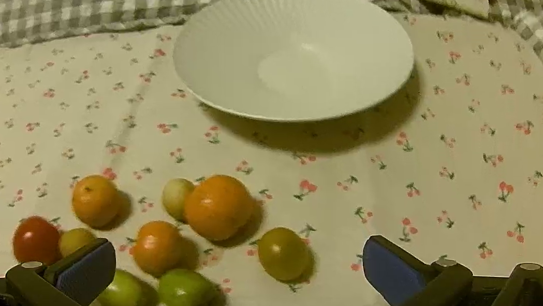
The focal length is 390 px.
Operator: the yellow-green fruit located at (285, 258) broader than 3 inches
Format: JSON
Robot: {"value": false}
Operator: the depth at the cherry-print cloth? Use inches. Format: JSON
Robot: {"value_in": 10.0}
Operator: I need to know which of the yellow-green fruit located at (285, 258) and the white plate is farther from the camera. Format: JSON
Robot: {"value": "white plate"}
